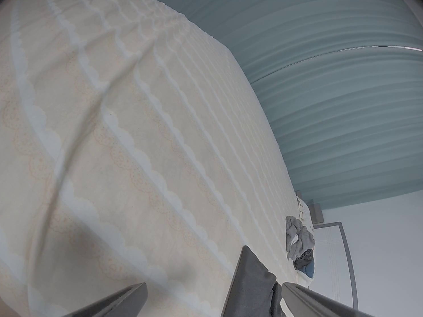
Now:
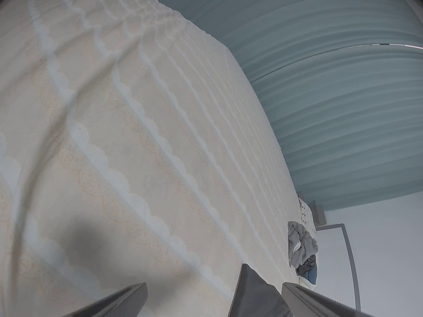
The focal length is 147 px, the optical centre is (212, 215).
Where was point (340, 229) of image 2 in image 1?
[337, 226]
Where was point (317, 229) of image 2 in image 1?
[315, 227]
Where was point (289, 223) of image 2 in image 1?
[287, 217]
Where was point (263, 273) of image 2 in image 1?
[262, 259]
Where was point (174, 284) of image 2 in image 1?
[185, 252]
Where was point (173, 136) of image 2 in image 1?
[184, 128]
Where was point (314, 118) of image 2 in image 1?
[312, 118]
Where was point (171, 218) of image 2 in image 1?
[184, 195]
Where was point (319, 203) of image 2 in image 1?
[317, 202]
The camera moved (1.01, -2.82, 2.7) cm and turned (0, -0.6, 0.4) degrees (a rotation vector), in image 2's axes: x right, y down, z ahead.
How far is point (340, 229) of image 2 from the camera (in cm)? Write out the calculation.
Match in image 1: (337, 226)
Lens distortion: too large to triangulate
Depth by eye: about 130.3 cm
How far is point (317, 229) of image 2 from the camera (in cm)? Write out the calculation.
Match in image 1: (315, 227)
Lens distortion: too large to triangulate
Depth by eye: about 146.8 cm
